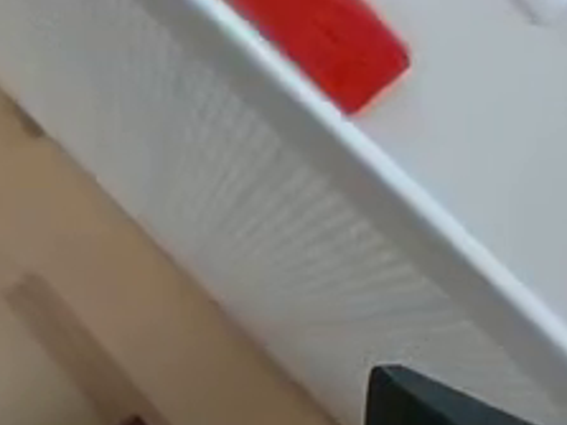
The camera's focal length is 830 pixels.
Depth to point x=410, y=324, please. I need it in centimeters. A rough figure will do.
approx. 19 centimeters

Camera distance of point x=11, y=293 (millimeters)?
approx. 327 millimeters

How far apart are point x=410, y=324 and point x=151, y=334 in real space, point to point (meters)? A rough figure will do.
approx. 0.17 meters

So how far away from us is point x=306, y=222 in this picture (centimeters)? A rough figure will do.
approx. 19 centimeters

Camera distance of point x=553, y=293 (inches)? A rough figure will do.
approx. 15 inches

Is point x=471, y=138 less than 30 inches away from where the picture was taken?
yes

